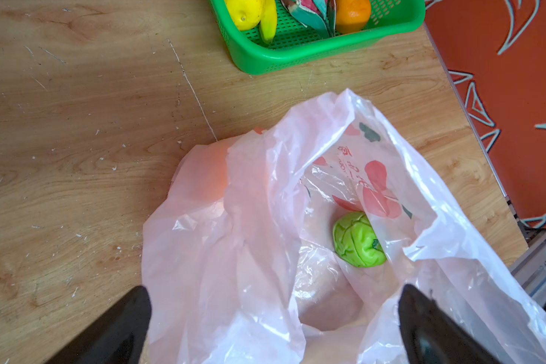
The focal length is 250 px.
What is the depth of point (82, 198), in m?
0.280
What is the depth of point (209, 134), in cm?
34.7
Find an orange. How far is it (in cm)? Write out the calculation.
Position in the image: (352, 1)
Edges: (336, 10), (371, 9)
Apparent size = sqrt((371 - 336)**2 + (10 - 9)**2) = 35 px
True size ~ 6.2 cm
Distance = focal length * true size / apparent size = 250 * 6.2 / 35 = 44.3 cm
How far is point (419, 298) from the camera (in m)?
0.085
